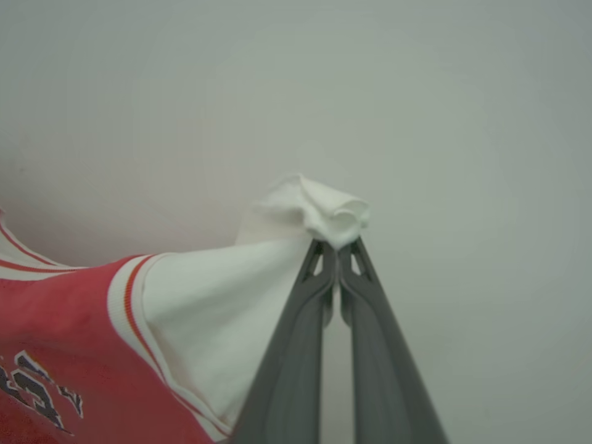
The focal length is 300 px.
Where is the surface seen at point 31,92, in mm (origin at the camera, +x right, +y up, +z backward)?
(-229, 112, -276)

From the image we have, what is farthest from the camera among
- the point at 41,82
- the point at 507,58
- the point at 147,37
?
the point at 41,82

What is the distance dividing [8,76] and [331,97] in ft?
0.924

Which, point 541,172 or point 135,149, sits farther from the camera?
point 135,149

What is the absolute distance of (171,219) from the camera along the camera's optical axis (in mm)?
288

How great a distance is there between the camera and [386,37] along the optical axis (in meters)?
0.211

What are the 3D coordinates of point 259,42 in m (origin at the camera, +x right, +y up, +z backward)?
(-0.028, 0.135, -0.229)

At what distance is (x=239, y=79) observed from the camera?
0.240 meters

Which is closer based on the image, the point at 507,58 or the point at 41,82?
the point at 507,58

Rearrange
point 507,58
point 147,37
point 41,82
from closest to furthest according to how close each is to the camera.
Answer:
1. point 507,58
2. point 147,37
3. point 41,82

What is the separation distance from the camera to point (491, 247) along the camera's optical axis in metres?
0.243

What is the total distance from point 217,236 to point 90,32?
0.192 meters

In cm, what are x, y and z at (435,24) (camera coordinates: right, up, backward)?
(10.0, 14.3, -20.3)

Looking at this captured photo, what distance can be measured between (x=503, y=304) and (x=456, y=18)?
0.243 metres

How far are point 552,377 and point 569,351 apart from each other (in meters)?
0.033

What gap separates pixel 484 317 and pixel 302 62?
0.902 ft

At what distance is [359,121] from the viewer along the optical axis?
0.233 metres

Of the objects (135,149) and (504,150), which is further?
(135,149)

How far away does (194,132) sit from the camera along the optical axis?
10.26 inches

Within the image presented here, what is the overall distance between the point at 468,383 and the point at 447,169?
0.222m

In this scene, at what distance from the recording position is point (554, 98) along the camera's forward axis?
0.202m

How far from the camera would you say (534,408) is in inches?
11.20

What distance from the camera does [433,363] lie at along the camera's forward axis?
287mm
